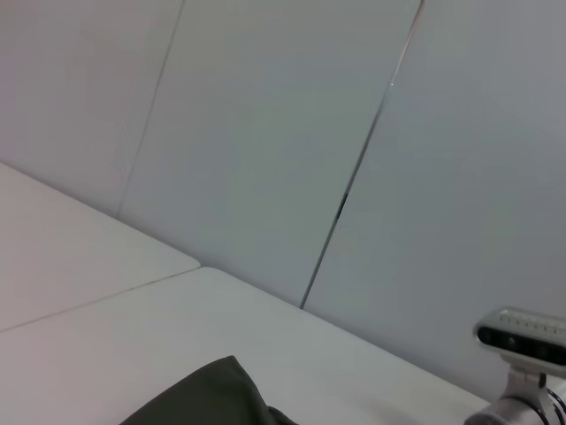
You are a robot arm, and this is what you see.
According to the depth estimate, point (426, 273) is 33 in from the camera.
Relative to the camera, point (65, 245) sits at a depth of 31 in.
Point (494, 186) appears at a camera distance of 31 in.
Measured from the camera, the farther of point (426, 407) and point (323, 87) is point (323, 87).
